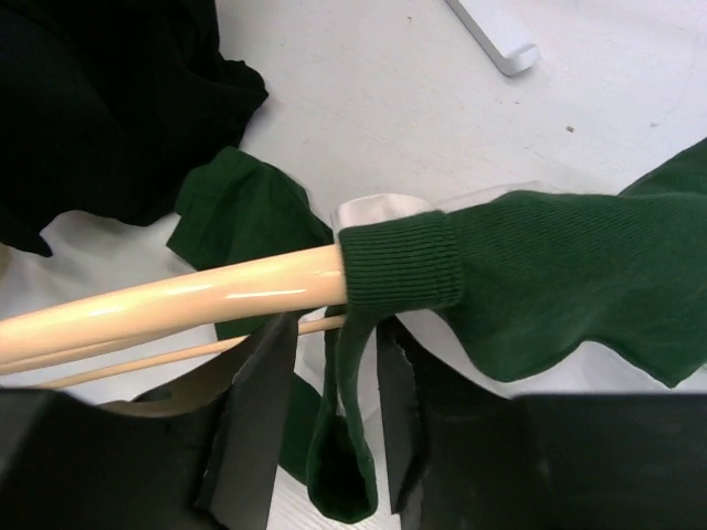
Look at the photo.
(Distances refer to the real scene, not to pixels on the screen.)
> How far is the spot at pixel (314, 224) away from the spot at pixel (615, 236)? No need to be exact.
My estimate is 29 cm.
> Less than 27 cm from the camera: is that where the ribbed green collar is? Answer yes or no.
Yes
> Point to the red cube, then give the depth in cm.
The camera can't see the red cube from here.
